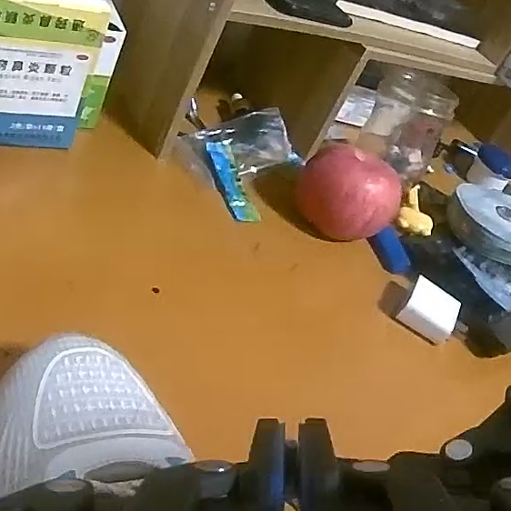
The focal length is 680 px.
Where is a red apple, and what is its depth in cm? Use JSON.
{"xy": [348, 192], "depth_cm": 52.1}
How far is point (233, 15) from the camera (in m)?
0.465
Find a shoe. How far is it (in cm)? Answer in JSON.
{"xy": [70, 410], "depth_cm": 27.8}
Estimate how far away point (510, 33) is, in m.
0.660
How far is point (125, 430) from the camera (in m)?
0.280
